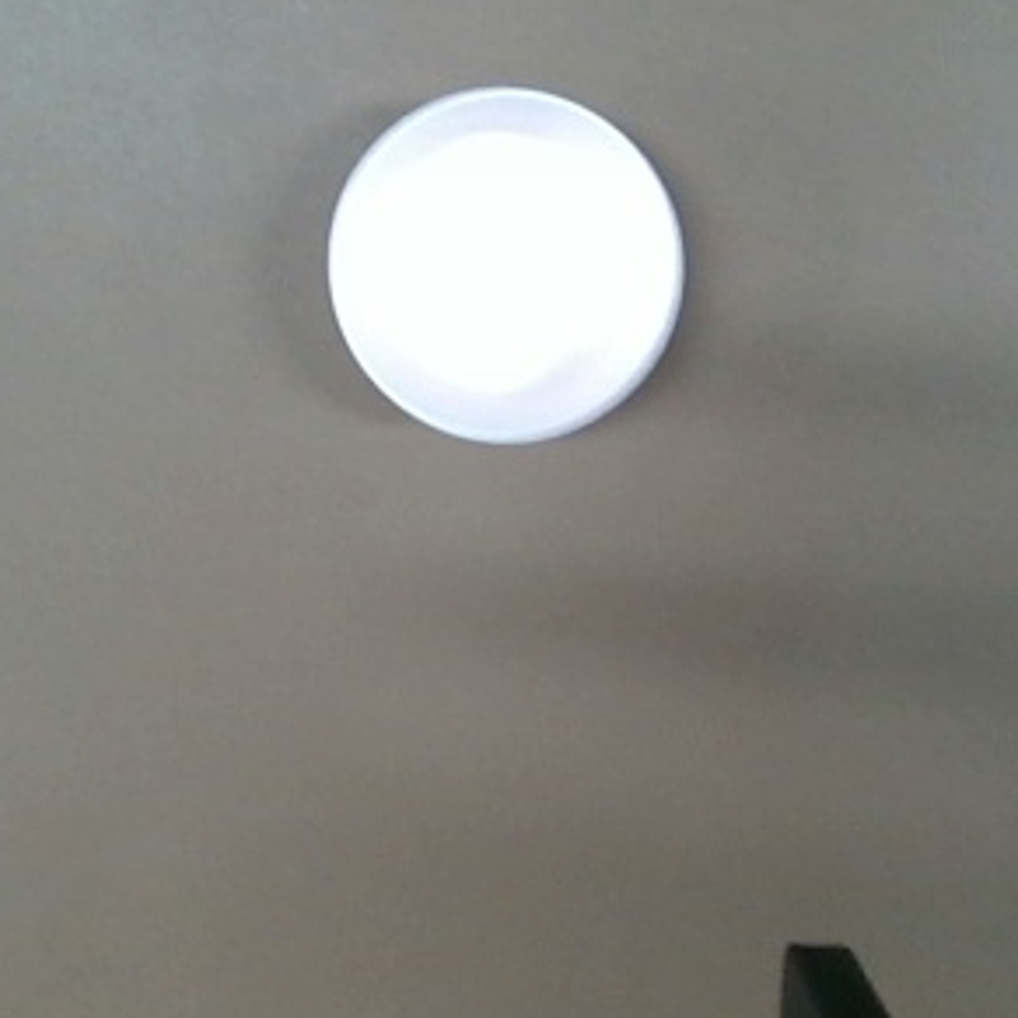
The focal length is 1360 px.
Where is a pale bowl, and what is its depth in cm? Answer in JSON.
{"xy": [505, 260], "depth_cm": 49.7}
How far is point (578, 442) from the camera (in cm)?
52.6
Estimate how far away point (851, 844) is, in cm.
55.8
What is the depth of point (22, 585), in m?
0.540
